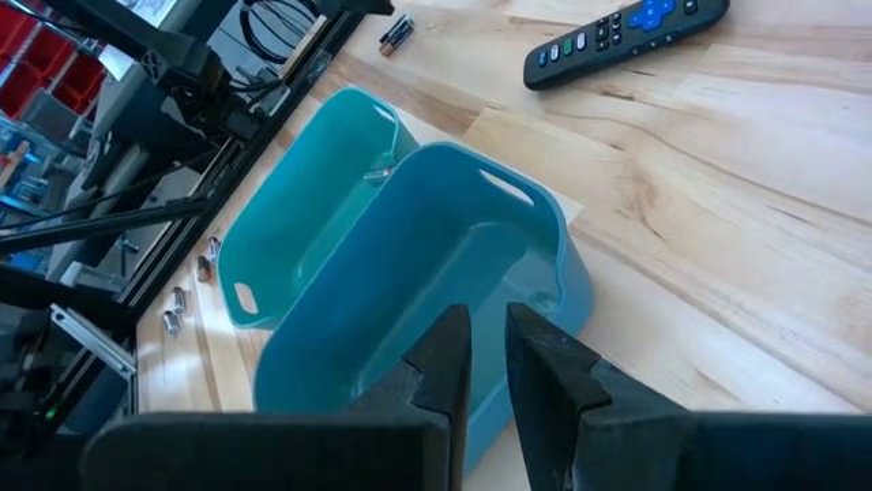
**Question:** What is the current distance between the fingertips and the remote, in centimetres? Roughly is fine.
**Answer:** About 28 centimetres.

